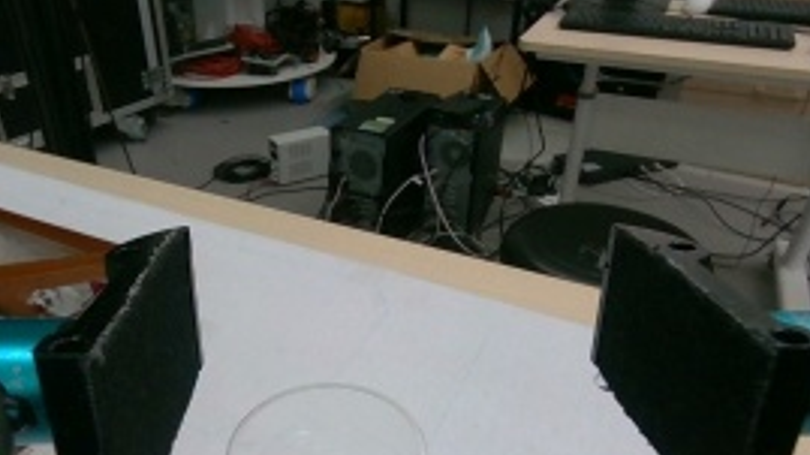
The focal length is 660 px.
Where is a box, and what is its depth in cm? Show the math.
Location: (414, 58)
Endpoints: (360, 65), (526, 68)
Span in the image = √((526 - 360)² + (68 - 65)²) = 166 px
Real span ≈ 67.6 cm
Depth = focal length · real span / span in the image = 660 · 67.6 / 166 = 268.8 cm
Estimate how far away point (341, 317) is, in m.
0.454
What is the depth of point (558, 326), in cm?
44.6
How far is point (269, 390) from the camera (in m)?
0.395
